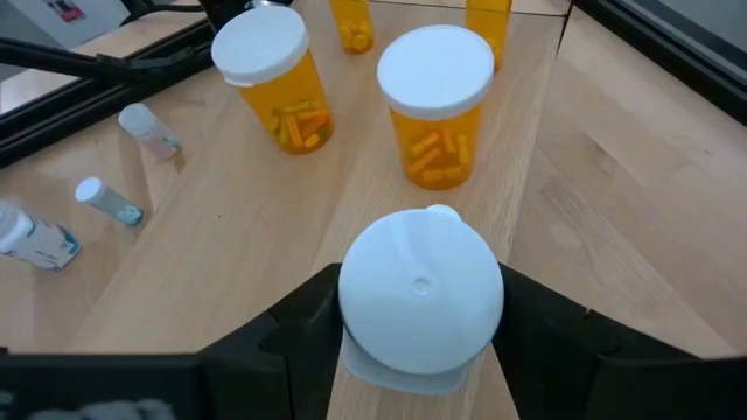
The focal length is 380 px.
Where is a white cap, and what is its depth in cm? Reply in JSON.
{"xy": [434, 74], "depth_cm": 14.2}
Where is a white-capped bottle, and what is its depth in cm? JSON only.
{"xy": [37, 240], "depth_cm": 35.9}
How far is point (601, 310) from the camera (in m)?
0.288
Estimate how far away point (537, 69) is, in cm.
21.9
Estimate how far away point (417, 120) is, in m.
0.144
